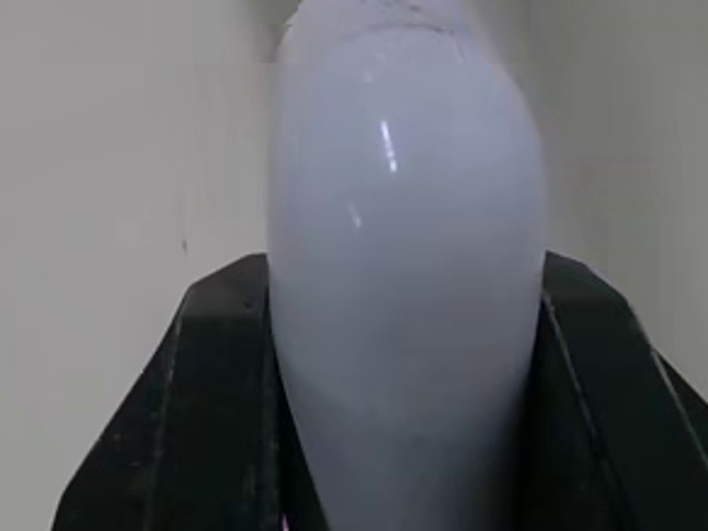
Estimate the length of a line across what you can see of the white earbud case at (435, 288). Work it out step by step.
Actual size ≈ 2.0 cm
Edges: (270, 288), (541, 288)
Apparent size = 541 - 270 = 271 px
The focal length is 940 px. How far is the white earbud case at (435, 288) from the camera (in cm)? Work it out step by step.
Depth = focal length × actual size / apparent size = 940 × 2.0 / 271 = 6.9 cm
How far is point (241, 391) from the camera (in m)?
0.066
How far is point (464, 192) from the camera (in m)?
0.064
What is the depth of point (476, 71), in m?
0.069
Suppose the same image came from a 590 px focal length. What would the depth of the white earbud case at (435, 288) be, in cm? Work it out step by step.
Depth = focal length × actual size / apparent size = 590 × 2.0 / 271 = 4.4 cm
